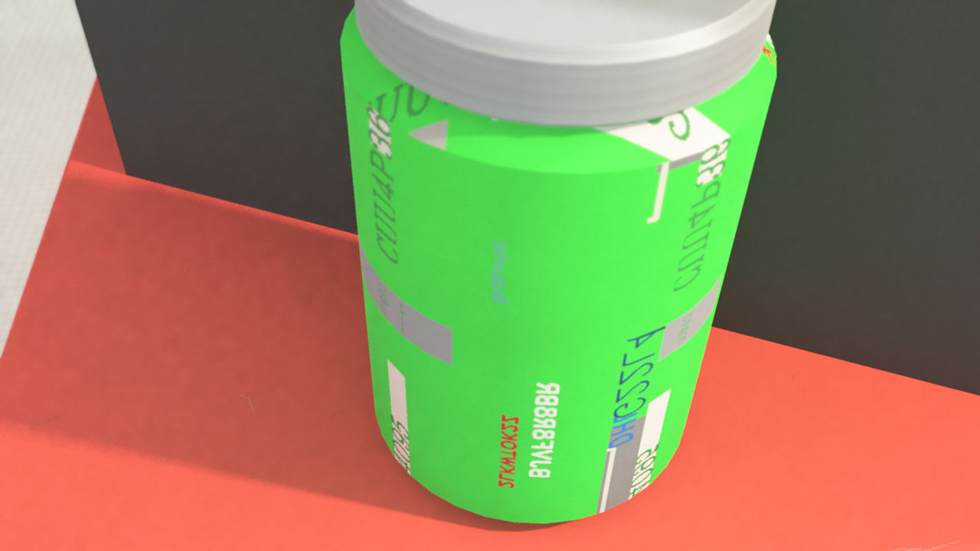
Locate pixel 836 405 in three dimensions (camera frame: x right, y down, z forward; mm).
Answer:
(92, 35, 265)

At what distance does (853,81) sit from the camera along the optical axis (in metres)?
0.221

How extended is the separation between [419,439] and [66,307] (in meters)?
0.124

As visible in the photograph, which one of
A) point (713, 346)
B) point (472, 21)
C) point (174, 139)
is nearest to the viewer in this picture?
point (472, 21)

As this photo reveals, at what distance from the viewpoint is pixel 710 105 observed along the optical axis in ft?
0.542

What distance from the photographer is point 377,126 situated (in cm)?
17.1

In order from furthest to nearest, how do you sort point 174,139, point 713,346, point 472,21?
point 174,139 → point 713,346 → point 472,21

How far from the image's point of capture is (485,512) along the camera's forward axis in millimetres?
230

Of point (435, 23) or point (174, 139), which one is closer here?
point (435, 23)

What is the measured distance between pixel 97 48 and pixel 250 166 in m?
0.055

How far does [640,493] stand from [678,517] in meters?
0.011

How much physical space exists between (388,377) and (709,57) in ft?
0.343

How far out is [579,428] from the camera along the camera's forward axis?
0.207m

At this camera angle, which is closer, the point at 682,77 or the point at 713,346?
the point at 682,77

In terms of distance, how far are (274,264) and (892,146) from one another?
17.4 cm

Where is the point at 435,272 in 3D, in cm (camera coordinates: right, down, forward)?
(-1.0, -0.1, 18.3)

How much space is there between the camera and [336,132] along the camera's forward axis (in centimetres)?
28.3

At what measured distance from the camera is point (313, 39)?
264mm

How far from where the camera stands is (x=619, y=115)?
0.156 meters

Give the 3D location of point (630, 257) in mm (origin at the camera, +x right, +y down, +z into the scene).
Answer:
(25, -3, 174)

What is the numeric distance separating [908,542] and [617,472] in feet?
0.243

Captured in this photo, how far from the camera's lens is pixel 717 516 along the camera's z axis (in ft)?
0.788

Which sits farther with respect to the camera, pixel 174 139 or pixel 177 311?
pixel 174 139
